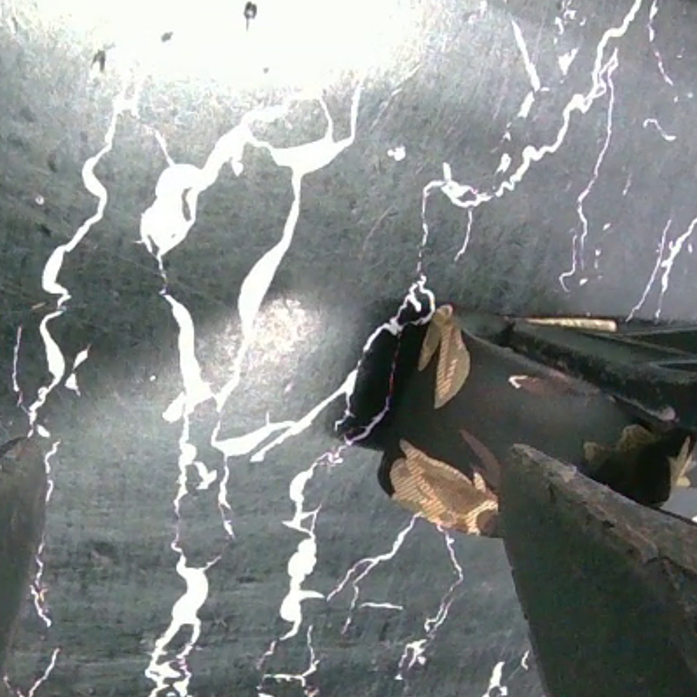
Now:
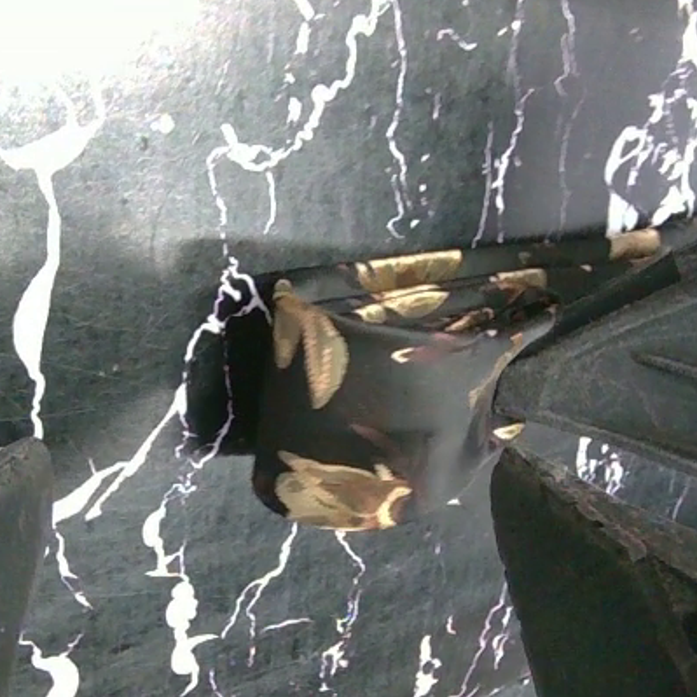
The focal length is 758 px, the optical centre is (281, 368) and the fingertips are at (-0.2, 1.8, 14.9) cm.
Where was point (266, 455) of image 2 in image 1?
[392, 441]
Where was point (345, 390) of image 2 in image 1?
[461, 398]
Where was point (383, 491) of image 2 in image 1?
[475, 499]
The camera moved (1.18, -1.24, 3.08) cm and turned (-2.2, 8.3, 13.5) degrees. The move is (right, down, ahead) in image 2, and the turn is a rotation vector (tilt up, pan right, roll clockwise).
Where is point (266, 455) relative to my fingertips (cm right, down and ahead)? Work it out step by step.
Same point in image 1: (392, 441)
Lens distortion: small
Corrected for the turn = (392, 441) rotated by (2.2, -8.3, -13.5) degrees = (293, 397)
Shift in y = 397 − 455 = -58 px
Pixels from centre = 397 − 368 = 29 px
Depth = (focal length × move down − pixels from centre × move ahead) ÷ shift = (758 × (-1.24) − 29 × 3.08) ÷ (-58) = (-939.92 − 89.32) ÷ (-58) = -1029.24 ÷ (-58) = 17.7 cm
Right of the camera = (x − centre x) × depth ÷ focal length = (266 − 281) × 17.7 ÷ 758 = -0.4 cm
Down from the camera = (y − centre y) × depth ÷ focal length = (455 − 368) × 17.7 ÷ 758 = 2.0 cm
From the fingertips = (right, down, depth) − fingertips = (-0.4, 2.0, 17.7) − (-0.2, 1.8, 14.9) = (-0.2, 0.2, 2.8) cm
Between the fingers? no
